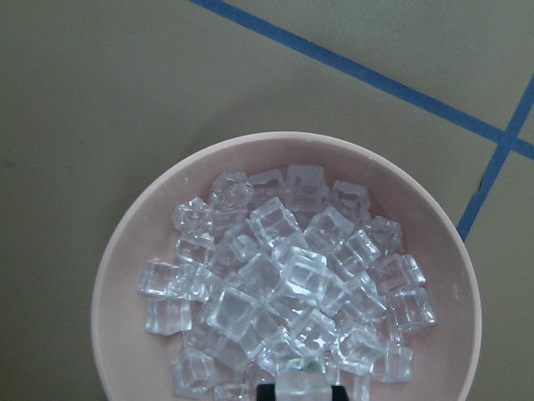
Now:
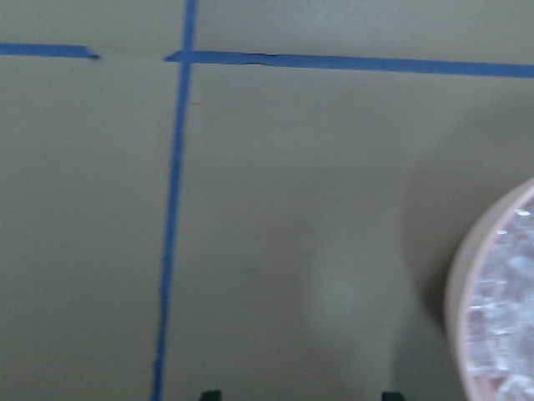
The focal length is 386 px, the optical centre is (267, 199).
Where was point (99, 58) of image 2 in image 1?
out of view
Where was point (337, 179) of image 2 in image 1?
[121, 101]
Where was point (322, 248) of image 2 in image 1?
[83, 166]
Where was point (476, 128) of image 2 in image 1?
[273, 102]
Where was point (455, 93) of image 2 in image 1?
[266, 60]
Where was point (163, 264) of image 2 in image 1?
out of view
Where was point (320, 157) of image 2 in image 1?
[112, 73]
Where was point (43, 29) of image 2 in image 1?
out of view
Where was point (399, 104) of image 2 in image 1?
[208, 48]
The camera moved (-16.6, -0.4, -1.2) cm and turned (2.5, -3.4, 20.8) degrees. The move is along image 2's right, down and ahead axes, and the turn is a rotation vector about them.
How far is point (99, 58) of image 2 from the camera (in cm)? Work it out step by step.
Match in image 1: out of view, so can't triangulate
Estimated depth ≈ 32.0 cm
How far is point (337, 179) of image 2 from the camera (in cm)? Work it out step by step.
Match in image 1: (121, 101)
Lens distortion: small
Corrected for the turn = (121, 101) rotated by (-2.5, 3.4, -20.8) degrees = (126, 173)
Disparity in x = 126 − 337 = -211 px
Pixels from centre = 126 − 267 = -141 px
Depth = (focal length × move right − pixels from centre × move ahead) / disparity = (386 × (-16.6) − (-141) × (-1.2)) / (-211) = (-6407.6 − 169.2) / (-211) = -6576.8 / (-211) = 31.2 cm
